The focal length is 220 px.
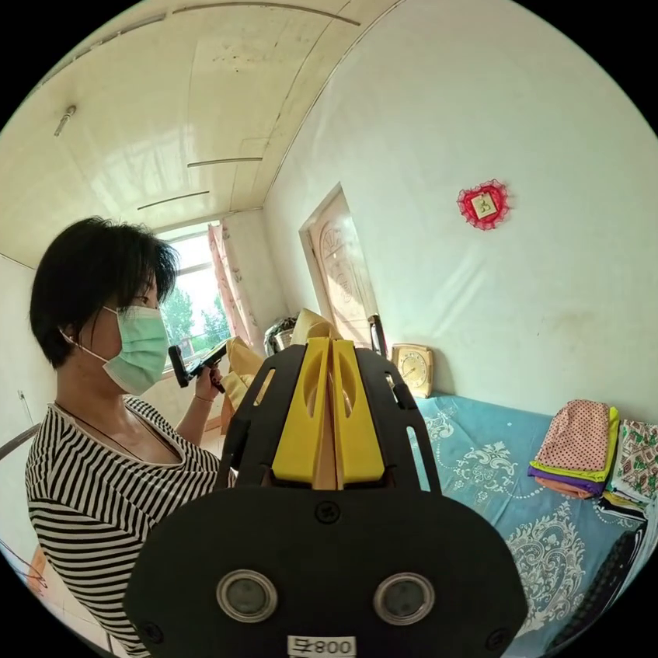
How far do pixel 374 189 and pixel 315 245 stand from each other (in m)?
1.09

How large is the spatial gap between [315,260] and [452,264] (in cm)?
160.8

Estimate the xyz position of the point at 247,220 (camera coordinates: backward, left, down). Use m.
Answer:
(-2.850, 1.178, -1.604)

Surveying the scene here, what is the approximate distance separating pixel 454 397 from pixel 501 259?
2.576 feet

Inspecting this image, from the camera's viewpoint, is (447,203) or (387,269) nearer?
(447,203)

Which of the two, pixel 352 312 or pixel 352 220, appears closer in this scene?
pixel 352 220

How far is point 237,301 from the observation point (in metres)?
2.76

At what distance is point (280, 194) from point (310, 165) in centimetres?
77.2

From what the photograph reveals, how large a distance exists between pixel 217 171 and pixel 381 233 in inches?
74.96

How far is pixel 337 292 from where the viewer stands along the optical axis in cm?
217.5

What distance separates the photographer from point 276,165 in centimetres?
209.8

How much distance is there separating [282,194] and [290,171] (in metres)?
0.34

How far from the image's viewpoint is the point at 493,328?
0.90m

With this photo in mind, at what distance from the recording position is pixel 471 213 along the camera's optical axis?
812mm

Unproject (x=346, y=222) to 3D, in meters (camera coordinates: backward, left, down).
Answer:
(-1.686, -0.143, -0.879)

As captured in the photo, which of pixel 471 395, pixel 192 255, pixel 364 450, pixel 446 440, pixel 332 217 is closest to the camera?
pixel 364 450

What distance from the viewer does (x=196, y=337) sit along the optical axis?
268.9 centimetres

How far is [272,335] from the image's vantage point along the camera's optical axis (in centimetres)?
247.8

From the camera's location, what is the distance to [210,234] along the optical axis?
255.8cm

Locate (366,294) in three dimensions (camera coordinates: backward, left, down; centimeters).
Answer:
(-179.2, -31.1, -28.6)

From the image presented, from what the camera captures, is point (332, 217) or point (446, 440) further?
point (332, 217)

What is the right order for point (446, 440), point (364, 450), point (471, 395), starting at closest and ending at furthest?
point (364, 450) → point (446, 440) → point (471, 395)

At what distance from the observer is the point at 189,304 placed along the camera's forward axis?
2665mm
